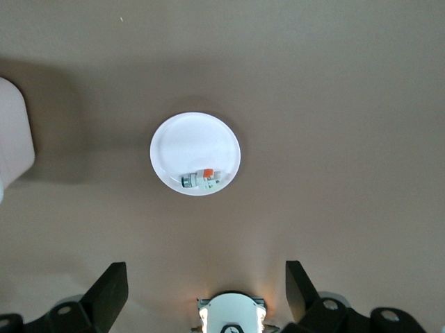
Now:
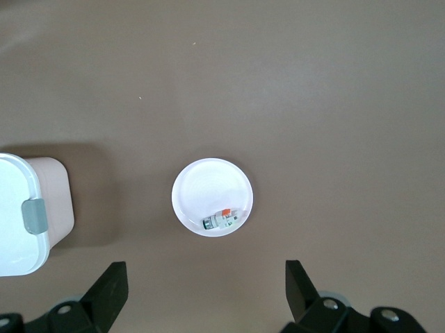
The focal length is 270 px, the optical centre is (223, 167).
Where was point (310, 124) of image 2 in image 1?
[321, 92]
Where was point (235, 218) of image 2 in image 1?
[217, 181]
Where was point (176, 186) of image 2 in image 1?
[157, 138]
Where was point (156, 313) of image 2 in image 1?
[123, 254]
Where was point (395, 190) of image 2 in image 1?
[387, 177]
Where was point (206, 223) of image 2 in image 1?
[185, 180]
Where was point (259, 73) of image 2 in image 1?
[278, 16]
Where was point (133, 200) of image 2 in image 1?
[105, 143]
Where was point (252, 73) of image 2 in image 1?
[269, 15]
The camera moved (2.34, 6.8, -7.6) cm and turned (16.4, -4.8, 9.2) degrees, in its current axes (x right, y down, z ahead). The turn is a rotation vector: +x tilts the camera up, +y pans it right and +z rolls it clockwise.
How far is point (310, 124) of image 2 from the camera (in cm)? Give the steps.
Same point in image 1: (321, 92)
Lens distortion: small
Corrected for the turn = (321, 92) rotated by (-16.4, 4.8, -9.2) degrees = (335, 154)
Parallax in y = 154 − 124 = 30 px
Pixels from centre = 154 − 167 = -13 px
Depth = (focal length × move down − pixels from centre × move ahead) / parallax = (270 × 6.8 − (-13) × (-7.6)) / 30 = (1836 − 98.8) / 30 = 1737.2 / 30 = 57.9 cm
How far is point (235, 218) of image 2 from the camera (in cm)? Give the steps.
Same point in image 1: (217, 181)
Lens distortion: small
Corrected for the turn = (217, 181) rotated by (-16.4, 4.8, -9.2) degrees = (249, 261)
Parallax in y = 261 − 218 = 43 px
Pixels from centre = 261 − 167 = 94 px
Depth = (focal length × move down − pixels from centre × move ahead) / parallax = (270 × 6.8 − 94 × (-7.6)) / 43 = (1836 − (-714.4)) / 43 = 2550.4 / 43 = 59.3 cm
